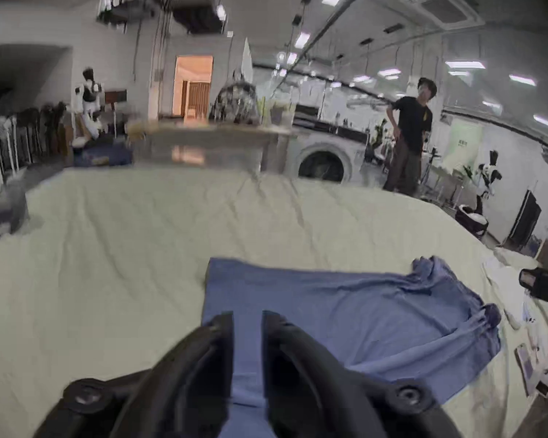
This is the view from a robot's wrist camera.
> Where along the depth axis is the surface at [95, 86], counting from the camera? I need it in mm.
2014 millimetres.
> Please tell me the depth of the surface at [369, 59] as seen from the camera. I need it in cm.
587.9 centimetres.
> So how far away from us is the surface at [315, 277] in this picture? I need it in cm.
37.3 centimetres.
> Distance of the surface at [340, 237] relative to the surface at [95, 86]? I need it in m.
3.990 metres.
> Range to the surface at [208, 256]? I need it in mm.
370 millimetres.
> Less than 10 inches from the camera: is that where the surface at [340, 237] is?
Nope.
